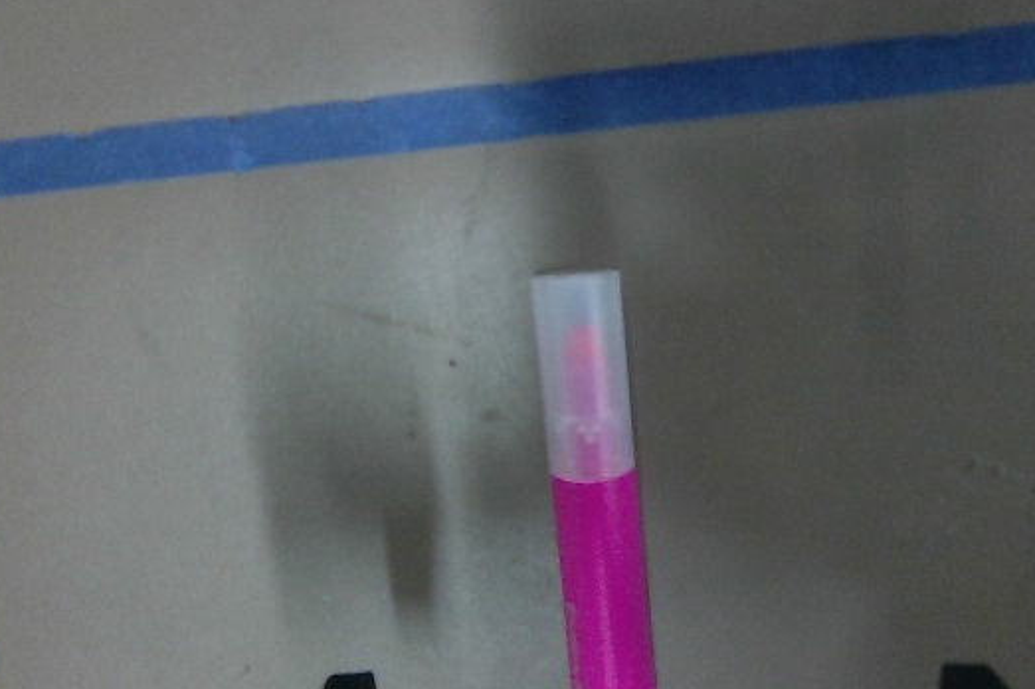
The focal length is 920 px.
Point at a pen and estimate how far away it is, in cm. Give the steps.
Location: (608, 614)
Edge pixels: (559, 557), (644, 549)
Size in pixels = sqrt((644 - 559)^2 + (557 - 549)^2) = 85 px
Actual size ≈ 1.6 cm
Depth = focal length * actual size / size in pixels = 920 * 1.6 / 85 = 17.3 cm
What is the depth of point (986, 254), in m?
0.166
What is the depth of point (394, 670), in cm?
17.8
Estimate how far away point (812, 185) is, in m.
0.164
